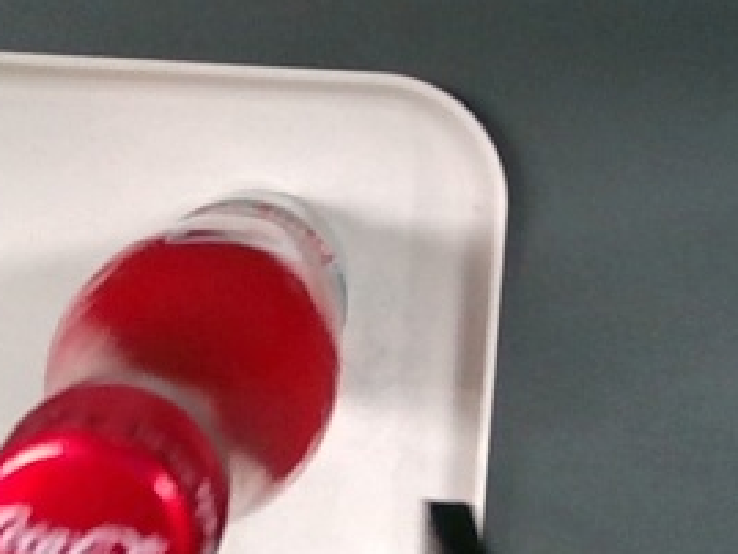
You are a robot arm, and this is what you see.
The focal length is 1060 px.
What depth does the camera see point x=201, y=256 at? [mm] It's roughly 173 millimetres from the lens.
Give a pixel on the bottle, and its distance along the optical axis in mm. x=171, y=404, 121 millimetres
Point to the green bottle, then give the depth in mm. No green bottle in view, so I can't say.
